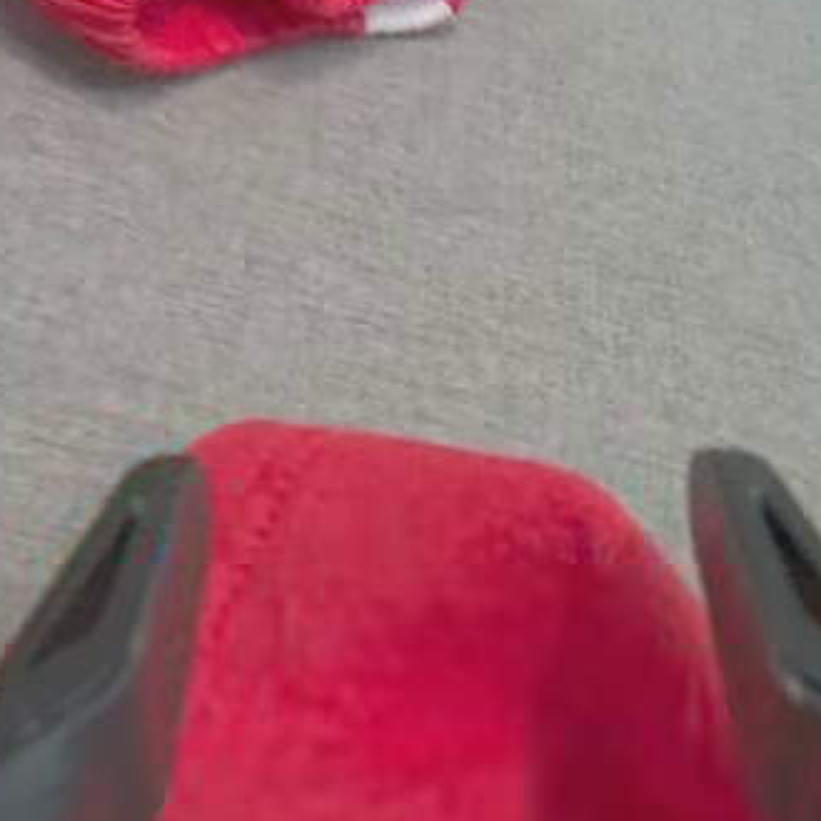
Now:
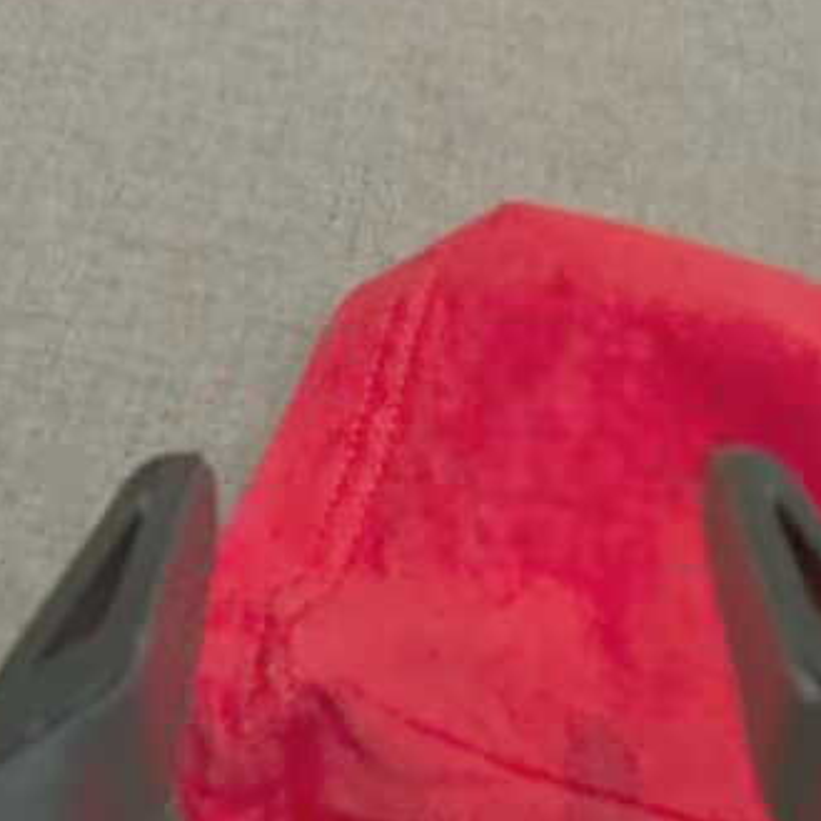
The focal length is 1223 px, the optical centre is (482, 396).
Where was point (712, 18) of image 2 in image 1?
[428, 422]
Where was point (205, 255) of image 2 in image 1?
out of view
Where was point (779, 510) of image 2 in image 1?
on the gripper
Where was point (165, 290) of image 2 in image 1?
out of view
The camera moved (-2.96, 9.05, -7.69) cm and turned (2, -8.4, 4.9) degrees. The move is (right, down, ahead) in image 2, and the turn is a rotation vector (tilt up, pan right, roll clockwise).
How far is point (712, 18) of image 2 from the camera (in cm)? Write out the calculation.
Same point in image 1: (428, 422)
Lens distortion: small
With the camera's turn undone = (428, 422) rotated by (-2, 8.4, -4.9) degrees = (612, 462)
Disparity in y = 462 - 18 = 444 px
Pixels from centre = 462 - 396 = 66 px
Depth = (focal length * move down - pixels from centre * move ahead) / disparity = (1223 * 9.05 - 66 * (-7.69)) / 444 = (11068.15 - (-507.54)) / 444 = 11575.69 / 444 = 26.1 cm
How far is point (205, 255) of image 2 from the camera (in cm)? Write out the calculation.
Same point in image 1: out of view, so can't triangulate
Depth: about 19.8 cm
